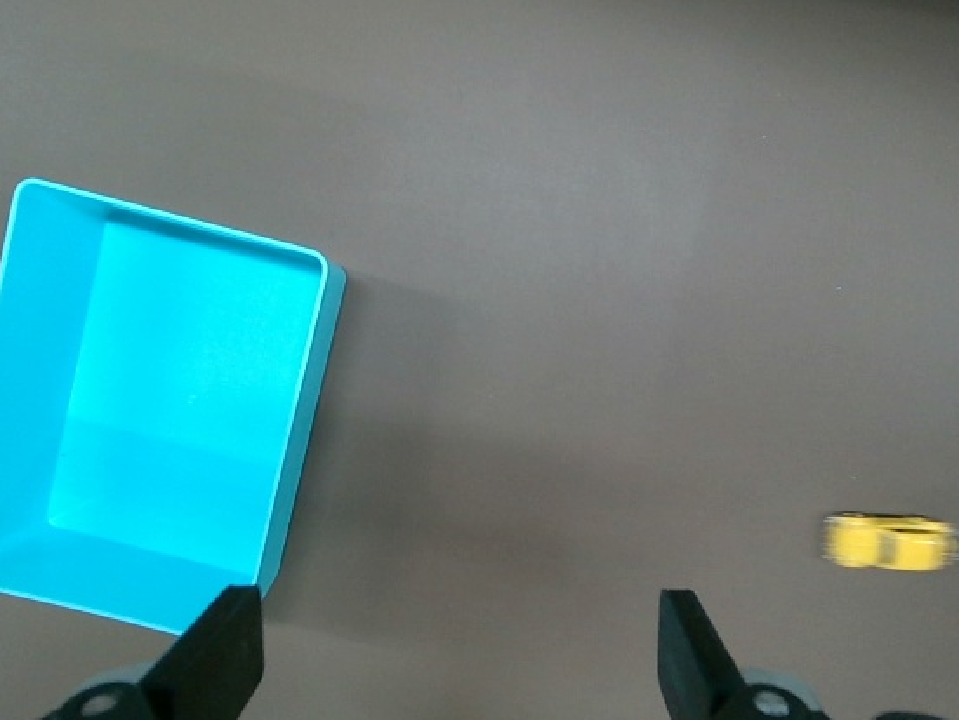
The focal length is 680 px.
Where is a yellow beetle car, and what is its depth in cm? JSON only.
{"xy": [892, 541], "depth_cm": 60.8}
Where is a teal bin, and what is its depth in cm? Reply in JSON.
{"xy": [158, 341], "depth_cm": 59.9}
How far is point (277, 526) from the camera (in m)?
0.565
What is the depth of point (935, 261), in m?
0.587
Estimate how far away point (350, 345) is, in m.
0.600
